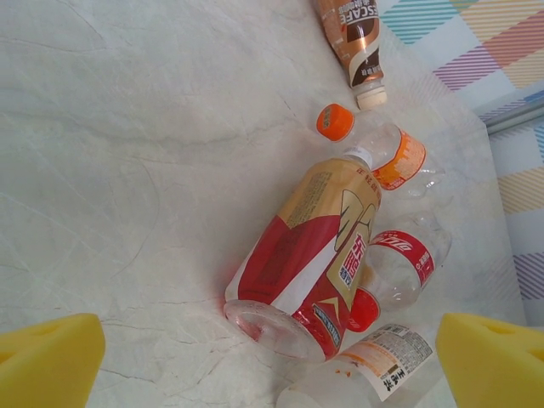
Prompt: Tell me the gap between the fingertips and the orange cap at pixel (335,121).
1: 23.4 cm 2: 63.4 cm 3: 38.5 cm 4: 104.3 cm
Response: 1: 23.4 cm

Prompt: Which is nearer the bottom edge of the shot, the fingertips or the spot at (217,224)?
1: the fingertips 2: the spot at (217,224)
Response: 1: the fingertips

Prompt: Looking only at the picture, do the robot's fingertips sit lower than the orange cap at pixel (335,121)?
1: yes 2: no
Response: 1: yes

